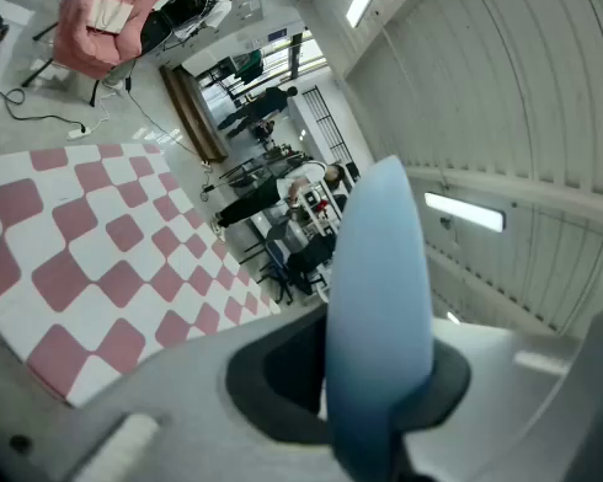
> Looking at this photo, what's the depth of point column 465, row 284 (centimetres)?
257.3
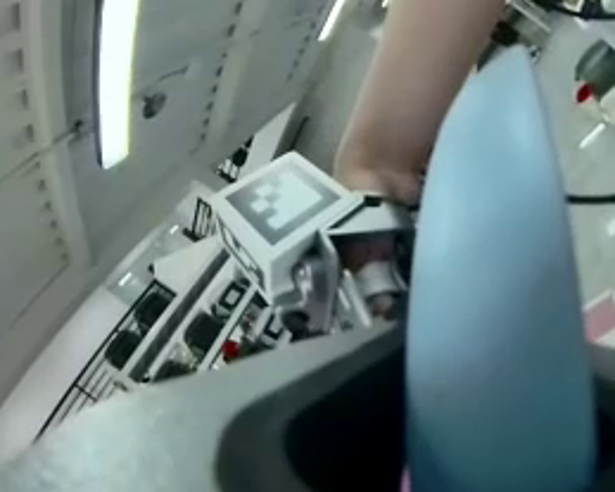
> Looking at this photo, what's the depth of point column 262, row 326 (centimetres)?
307.2
